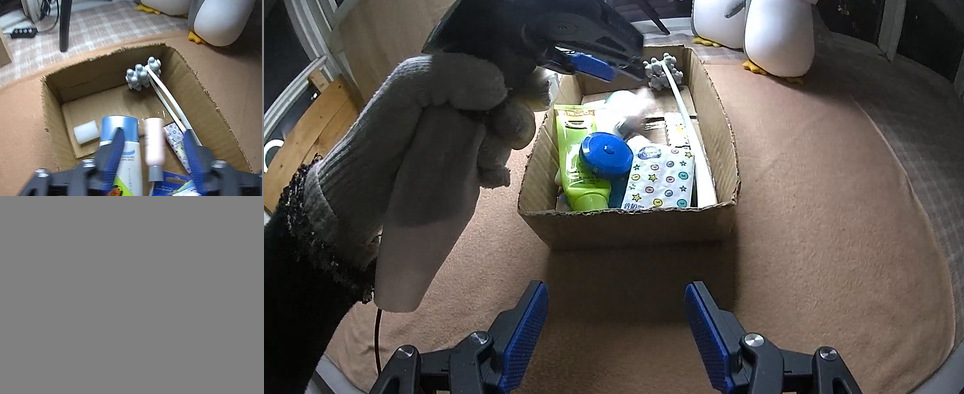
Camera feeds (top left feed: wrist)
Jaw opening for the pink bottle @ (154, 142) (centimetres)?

Roughly 2.3 cm

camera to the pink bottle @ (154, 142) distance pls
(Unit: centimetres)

Roughly 18.2 cm

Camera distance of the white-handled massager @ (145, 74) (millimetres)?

Roughly 198 mm

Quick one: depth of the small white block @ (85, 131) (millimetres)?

Roughly 177 mm

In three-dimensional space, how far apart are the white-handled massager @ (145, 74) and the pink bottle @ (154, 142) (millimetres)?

Roughly 82 mm

